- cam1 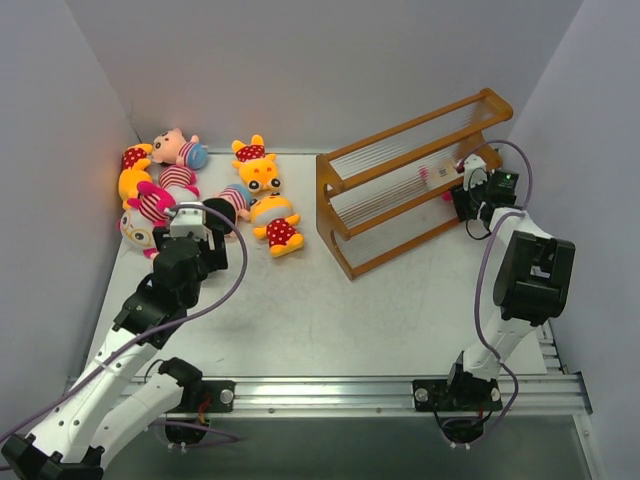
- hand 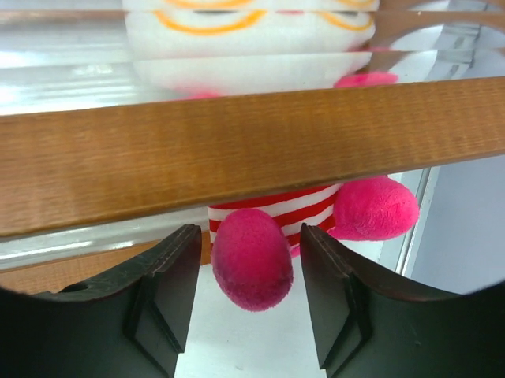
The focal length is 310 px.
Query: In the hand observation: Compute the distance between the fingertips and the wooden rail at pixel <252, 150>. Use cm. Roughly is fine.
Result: Distance is 9 cm.
